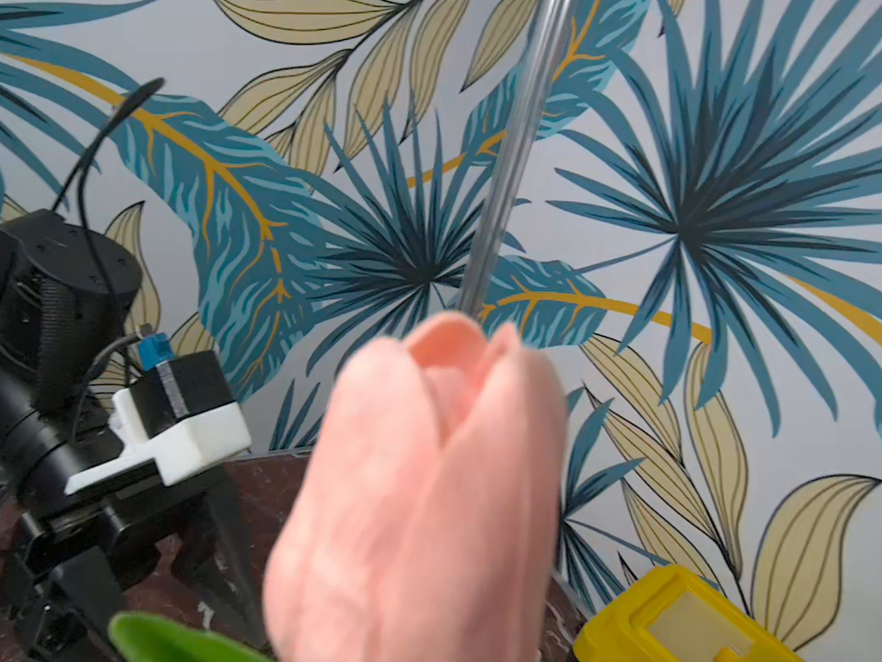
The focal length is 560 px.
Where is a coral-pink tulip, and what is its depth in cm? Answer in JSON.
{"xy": [416, 534], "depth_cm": 5.9}
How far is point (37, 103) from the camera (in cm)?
58.5
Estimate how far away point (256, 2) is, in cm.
63.0
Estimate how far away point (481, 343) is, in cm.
6.8
